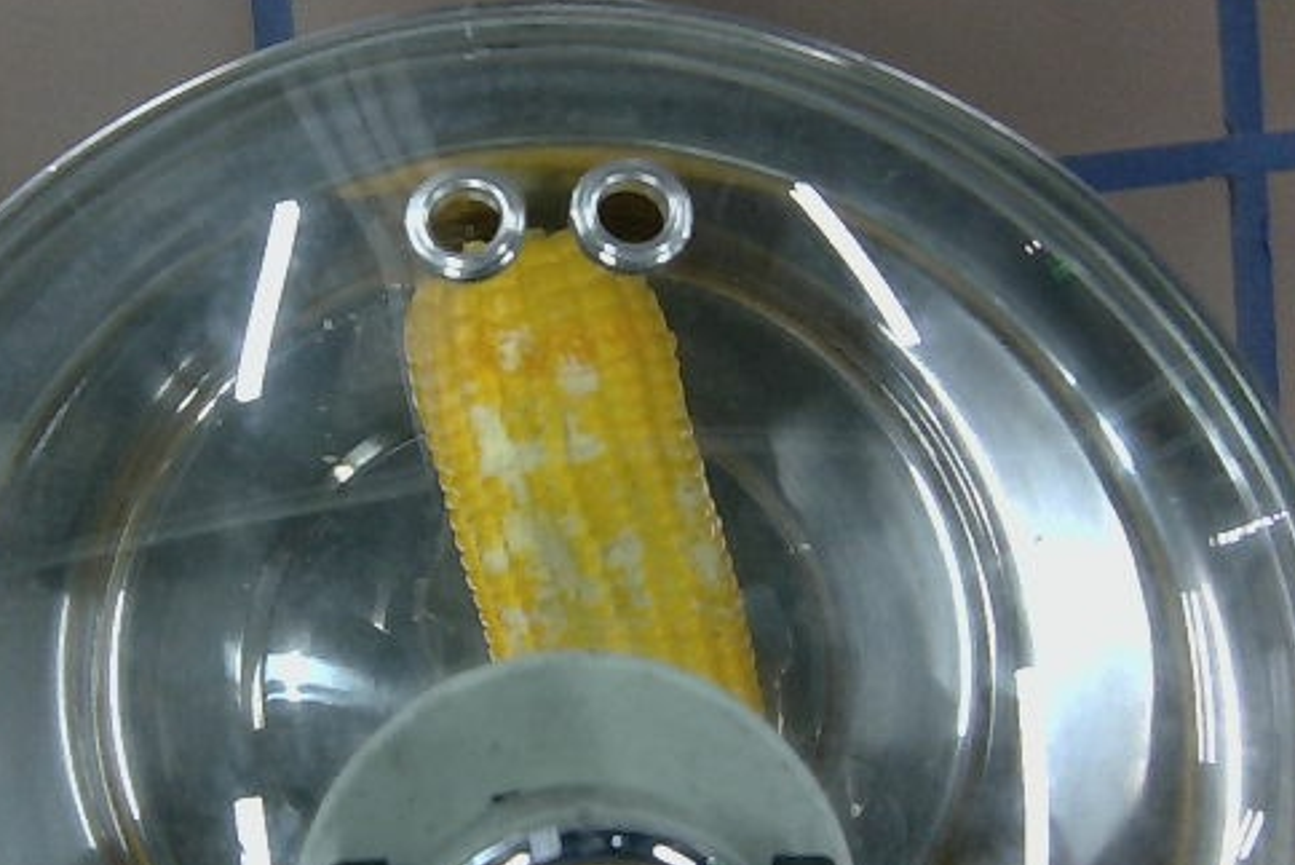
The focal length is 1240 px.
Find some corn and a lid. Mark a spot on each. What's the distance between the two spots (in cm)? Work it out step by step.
Corn: at (544, 368), depth ≈ 21.2 cm
Lid: at (948, 571), depth ≈ 22.5 cm
Difference in the image plane ≈ 8.2 cm
Depth difference = 22.5 - 21.2 = 1.3 cm
Distance = √(difference in the image plane² + depth difference²) = √(8.2² + 1.3²) = 8.3 cm
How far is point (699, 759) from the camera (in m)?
0.144
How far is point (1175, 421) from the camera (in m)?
0.186
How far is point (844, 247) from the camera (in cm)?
19.8
